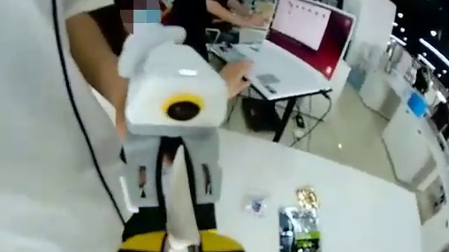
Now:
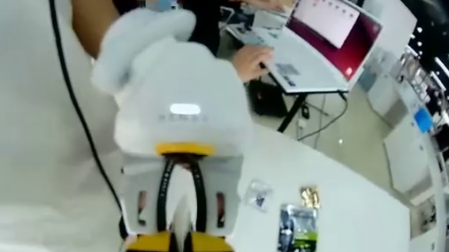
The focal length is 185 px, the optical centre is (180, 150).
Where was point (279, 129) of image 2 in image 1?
[274, 139]
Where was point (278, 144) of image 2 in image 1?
[270, 152]
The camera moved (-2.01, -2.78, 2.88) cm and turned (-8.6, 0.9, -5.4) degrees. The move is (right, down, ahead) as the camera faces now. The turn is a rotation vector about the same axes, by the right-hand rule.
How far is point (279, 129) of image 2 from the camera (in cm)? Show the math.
Same point in image 1: (274, 139)
Lens distortion: too large to triangulate
Depth ≈ 82.9 cm
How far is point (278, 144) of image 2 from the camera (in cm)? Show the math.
Same point in image 1: (270, 152)
Lens distortion: too large to triangulate
Depth ≈ 46.6 cm
